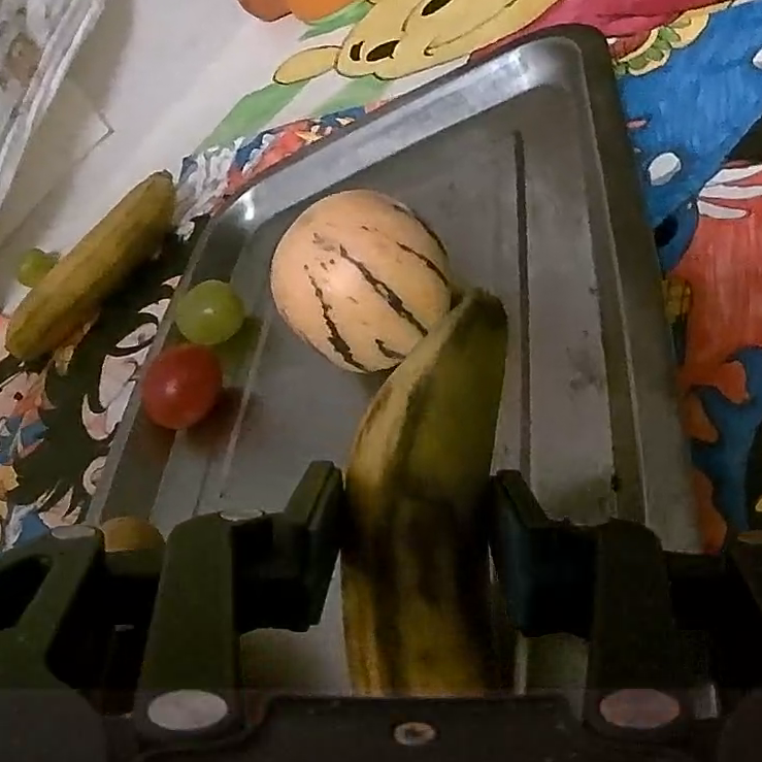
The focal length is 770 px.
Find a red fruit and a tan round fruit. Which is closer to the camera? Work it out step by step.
Red fruit: pixel (186, 375), depth ~ 26.5 cm
Tan round fruit: pixel (357, 273), depth ~ 21.2 cm
Comparison: 21.2 < 26.5
Closer to the camera: tan round fruit
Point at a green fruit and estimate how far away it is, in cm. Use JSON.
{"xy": [208, 315], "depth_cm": 29.2}
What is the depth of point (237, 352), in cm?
29.2
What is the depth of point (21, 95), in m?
0.457
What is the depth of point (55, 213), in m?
0.512
